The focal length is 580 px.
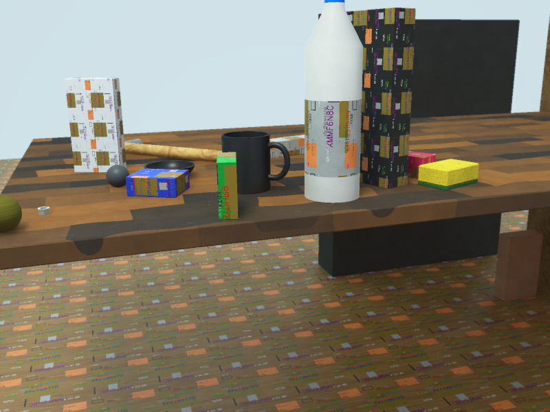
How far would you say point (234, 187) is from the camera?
0.796 metres

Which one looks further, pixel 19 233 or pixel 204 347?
pixel 204 347

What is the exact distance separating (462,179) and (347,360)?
90.0cm

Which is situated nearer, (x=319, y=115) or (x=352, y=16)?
(x=319, y=115)

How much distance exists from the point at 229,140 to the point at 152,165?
232mm

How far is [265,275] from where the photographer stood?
235.9cm

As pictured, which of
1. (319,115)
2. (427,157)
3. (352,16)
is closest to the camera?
(319,115)

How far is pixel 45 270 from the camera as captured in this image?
8.015 ft

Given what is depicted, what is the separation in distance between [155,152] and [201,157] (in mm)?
127

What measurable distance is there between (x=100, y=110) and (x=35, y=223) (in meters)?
0.362

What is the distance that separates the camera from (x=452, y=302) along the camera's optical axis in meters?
2.090

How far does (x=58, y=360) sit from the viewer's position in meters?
1.735

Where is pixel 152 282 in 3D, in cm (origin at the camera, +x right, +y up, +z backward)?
(-48.9, -30.7, -230.5)

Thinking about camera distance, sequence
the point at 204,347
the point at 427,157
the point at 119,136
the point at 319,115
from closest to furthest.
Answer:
the point at 319,115, the point at 427,157, the point at 119,136, the point at 204,347

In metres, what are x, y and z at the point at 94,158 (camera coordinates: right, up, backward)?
(-0.353, 0.092, -1.125)

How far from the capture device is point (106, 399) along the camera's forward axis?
153.7cm

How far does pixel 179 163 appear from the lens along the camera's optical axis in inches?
43.86

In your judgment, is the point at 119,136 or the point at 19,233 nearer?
the point at 19,233

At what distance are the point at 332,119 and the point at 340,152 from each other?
5.2cm

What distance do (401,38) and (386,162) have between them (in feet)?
0.657

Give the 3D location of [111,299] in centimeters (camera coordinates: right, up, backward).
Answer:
(-61.5, -34.9, -215.7)

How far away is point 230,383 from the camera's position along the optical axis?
160.2cm

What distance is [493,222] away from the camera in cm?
250.7
